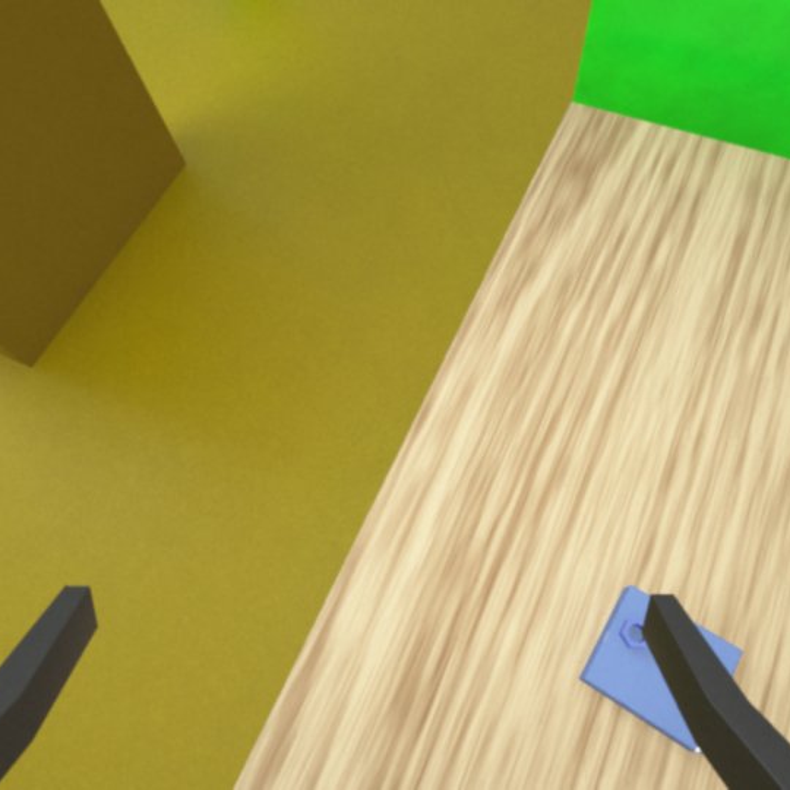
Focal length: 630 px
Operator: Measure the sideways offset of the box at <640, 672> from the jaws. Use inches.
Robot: 6.0 inches right
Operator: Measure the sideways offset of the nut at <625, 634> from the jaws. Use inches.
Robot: 5.6 inches right
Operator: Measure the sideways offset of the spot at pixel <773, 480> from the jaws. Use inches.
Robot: 10.7 inches right
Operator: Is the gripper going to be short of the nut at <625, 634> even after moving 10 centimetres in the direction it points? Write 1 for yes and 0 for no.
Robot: 1
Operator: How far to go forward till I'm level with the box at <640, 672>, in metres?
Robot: Approx. 0.180 metres
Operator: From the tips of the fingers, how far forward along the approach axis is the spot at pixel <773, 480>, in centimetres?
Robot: Approx. 27.9 centimetres
